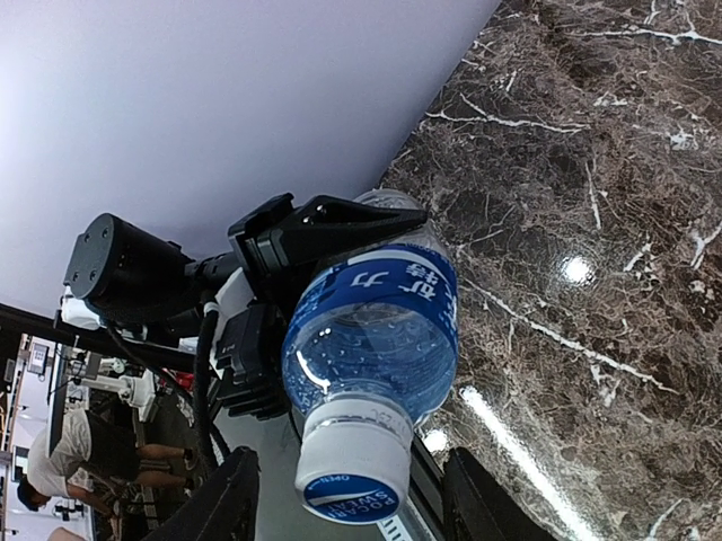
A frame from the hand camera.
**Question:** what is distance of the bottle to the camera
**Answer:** 121 millimeters.

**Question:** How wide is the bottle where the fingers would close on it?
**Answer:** 60 millimeters.

